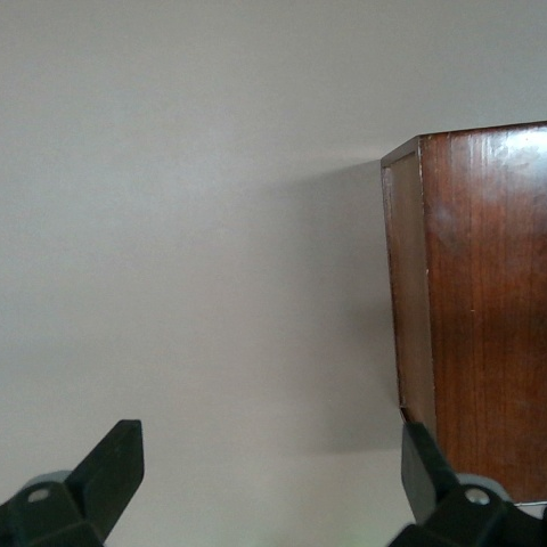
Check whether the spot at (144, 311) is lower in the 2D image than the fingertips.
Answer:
No.
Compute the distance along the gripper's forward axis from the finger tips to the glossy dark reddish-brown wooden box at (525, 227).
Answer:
Roughly 21.3 cm ahead of the tips.
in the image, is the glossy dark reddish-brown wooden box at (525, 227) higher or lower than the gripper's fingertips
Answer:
In the image, the glossy dark reddish-brown wooden box at (525, 227) appears higher than the gripper's fingertips.
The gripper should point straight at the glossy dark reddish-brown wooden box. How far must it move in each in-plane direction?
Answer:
19.9 cm to the right and 8.7 cm up to line up with the glossy dark reddish-brown wooden box.
